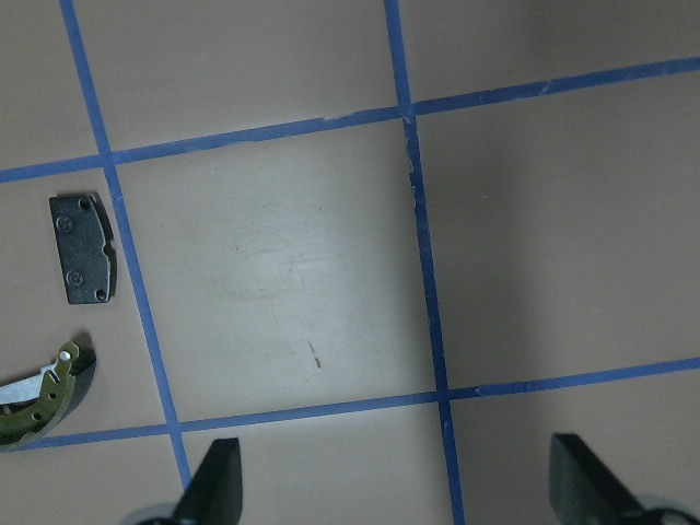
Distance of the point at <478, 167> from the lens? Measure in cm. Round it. 39cm.
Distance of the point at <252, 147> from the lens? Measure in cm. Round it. 40cm.
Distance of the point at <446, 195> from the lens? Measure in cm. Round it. 40cm.
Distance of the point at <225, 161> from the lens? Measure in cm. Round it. 40cm.
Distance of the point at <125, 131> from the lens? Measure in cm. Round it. 40cm.
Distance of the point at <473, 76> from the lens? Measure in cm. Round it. 38cm.
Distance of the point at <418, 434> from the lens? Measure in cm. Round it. 44cm.
